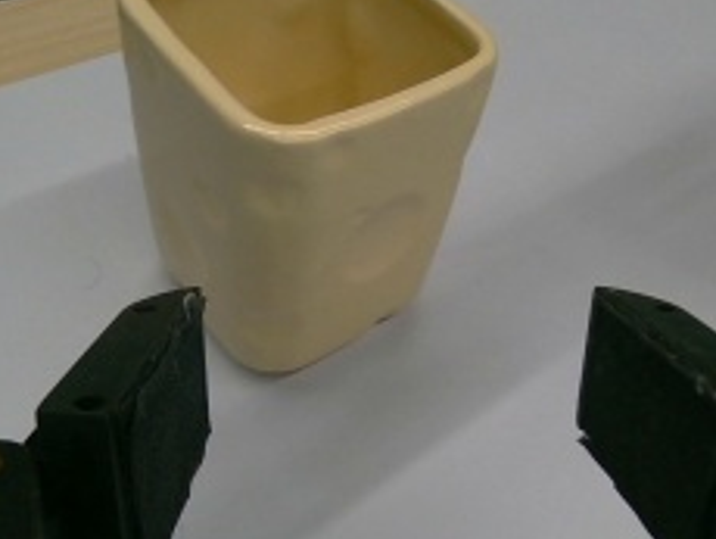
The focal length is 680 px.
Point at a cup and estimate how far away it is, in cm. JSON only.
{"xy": [312, 66], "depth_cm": 23.8}
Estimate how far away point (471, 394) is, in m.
0.25
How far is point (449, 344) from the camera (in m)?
0.26
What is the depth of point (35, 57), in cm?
35.8
